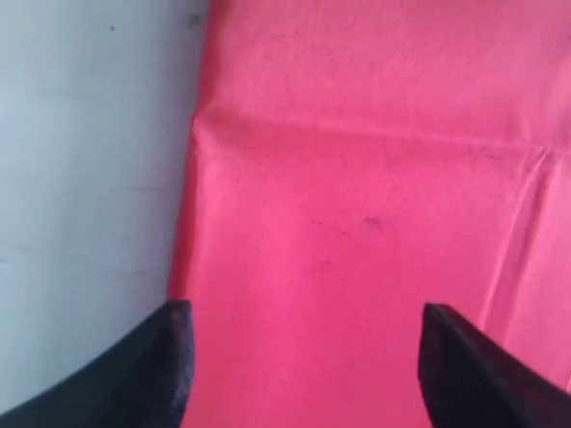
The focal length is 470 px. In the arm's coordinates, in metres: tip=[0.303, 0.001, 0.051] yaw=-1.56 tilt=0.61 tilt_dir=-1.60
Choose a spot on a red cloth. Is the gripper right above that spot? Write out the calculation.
Red cloth: pixel (397, 154)
Where the gripper would land: (209, 246)
Offset right in the image ≈ 0.091 m
Offset up in the image ≈ 0.019 m
Image right, in the arm's axes = (cos(yaw), sin(yaw)) = (cos(-1.56), sin(-1.56)) = (0.011, -1.000)
Image up, in the arm's axes = (-sin(yaw), cos(yaw)) = (1.000, 0.011)
Move = offset right × image right + offset up × image up = 0.091 × (0.011, -1.000) + 0.019 × (1.000, 0.011) = (0.020, -0.091) m
Target = tip + move = (0.303, 0.001) + (0.020, -0.091) = (0.323, -0.090) m
Length of the move = √(0.020² + (-0.091)²) = 0.093 m
Lined up (within 0.02 m)? 0.093 ≥ 0.02, so no
